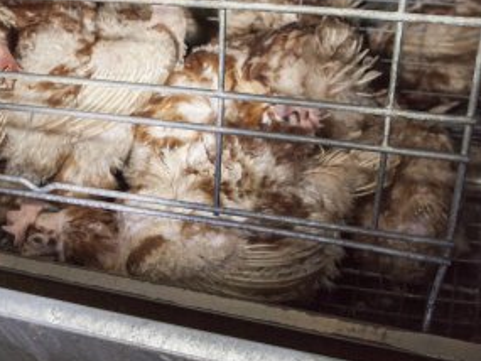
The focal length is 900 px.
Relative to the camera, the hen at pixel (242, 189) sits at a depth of 81.1 cm.
